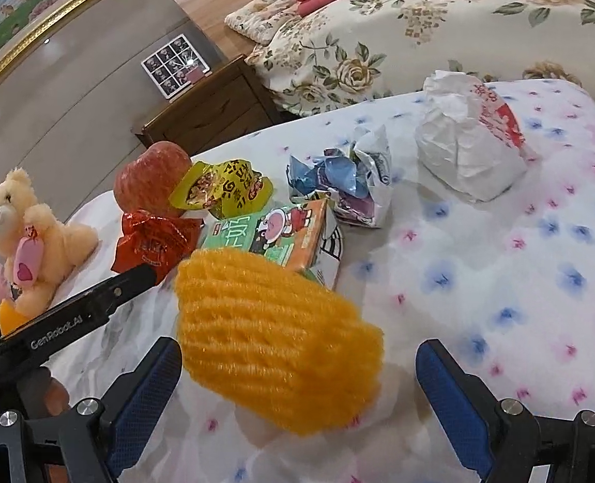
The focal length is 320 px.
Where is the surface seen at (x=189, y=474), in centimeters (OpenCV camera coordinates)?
(-5.5, 11.8, 12.4)

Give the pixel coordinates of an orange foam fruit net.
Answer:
(273, 345)

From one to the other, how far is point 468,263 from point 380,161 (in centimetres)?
7.1

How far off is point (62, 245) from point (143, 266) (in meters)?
0.324

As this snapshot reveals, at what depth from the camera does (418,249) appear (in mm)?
154

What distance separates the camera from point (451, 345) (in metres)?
0.115

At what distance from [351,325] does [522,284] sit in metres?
0.083

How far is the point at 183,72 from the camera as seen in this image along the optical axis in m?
1.235

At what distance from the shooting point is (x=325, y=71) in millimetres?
1007

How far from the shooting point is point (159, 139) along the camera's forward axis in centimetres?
113.6

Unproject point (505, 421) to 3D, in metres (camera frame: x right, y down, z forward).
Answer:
(0.053, 0.045, 0.059)

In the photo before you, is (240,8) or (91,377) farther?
(240,8)

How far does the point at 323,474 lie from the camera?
0.334 feet

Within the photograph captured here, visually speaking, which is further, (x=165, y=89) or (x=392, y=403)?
(x=165, y=89)

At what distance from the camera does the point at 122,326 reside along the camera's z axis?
0.239 metres

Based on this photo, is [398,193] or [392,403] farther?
[398,193]

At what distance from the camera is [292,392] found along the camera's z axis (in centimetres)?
8.9

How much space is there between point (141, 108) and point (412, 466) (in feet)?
5.518
